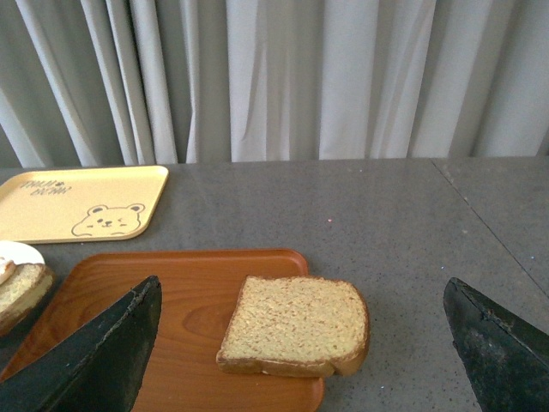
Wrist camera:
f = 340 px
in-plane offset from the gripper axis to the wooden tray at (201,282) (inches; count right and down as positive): [-4.0, 8.9]
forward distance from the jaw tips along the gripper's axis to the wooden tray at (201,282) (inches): 9.9
